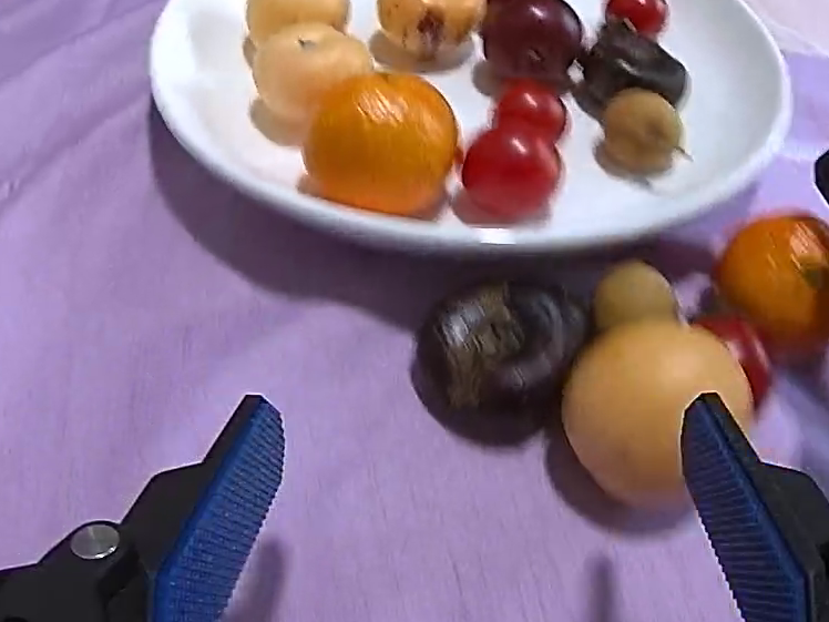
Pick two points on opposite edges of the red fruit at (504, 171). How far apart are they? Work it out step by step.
Physical size: about 2.9 cm
Opposite edges: (467, 152), (552, 195)
Apparent size = sqrt((552 - 467)^2 + (195 - 152)^2) = 95 px
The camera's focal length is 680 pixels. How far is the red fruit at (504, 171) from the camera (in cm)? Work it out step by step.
Distance from the camera = focal length * physical size / apparent size = 680 * 2.9 / 95 = 20.8 cm
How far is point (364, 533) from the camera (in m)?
0.155
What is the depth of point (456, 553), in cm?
15.3
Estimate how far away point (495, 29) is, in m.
0.252
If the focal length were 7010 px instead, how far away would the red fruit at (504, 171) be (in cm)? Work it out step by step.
Distance from the camera = focal length * physical size / apparent size = 7010 * 2.9 / 95 = 214.0 cm
